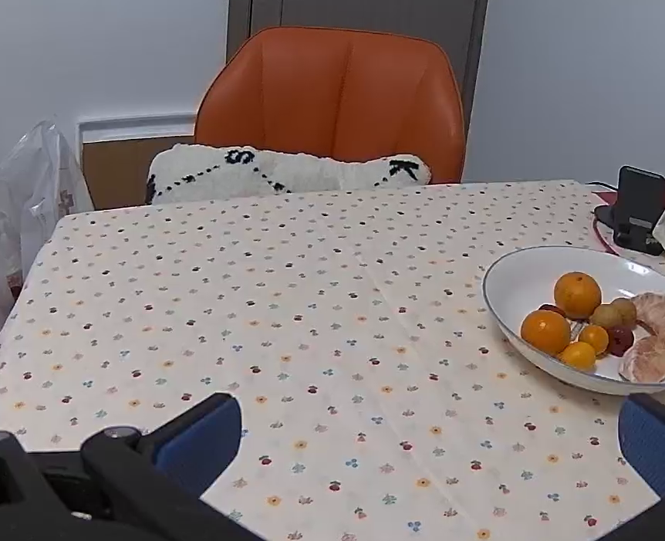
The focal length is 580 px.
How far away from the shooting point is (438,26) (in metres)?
1.866

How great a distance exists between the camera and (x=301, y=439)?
35.9 cm

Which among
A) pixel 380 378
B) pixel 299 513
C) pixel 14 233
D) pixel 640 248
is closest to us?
pixel 299 513

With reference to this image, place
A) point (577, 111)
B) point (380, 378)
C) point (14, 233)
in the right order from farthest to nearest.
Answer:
point (14, 233) > point (577, 111) > point (380, 378)

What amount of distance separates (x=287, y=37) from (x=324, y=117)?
6.78 inches

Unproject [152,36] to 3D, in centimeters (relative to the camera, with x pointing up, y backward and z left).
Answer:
(72.7, -166.1, 59.6)

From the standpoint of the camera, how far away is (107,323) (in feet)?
1.497

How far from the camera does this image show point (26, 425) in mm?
348

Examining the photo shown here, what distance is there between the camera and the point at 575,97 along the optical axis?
145.9cm

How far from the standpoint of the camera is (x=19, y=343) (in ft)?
1.384

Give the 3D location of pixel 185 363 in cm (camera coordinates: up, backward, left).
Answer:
(-6.9, -42.0, 11.2)

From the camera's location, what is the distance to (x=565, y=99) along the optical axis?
150.8 centimetres

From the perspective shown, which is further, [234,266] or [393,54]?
[393,54]

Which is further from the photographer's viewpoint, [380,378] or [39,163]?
[39,163]

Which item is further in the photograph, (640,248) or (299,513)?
(640,248)

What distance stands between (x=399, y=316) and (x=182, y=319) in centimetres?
18.4

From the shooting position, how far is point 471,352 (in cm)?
44.5

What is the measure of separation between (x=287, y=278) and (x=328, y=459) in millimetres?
220

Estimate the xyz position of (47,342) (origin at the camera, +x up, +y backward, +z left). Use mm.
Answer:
(-58, -428, 236)

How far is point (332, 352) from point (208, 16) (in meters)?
1.565

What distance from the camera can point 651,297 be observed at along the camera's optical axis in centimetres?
46.5

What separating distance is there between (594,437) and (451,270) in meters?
0.238

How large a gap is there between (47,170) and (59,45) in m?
0.415
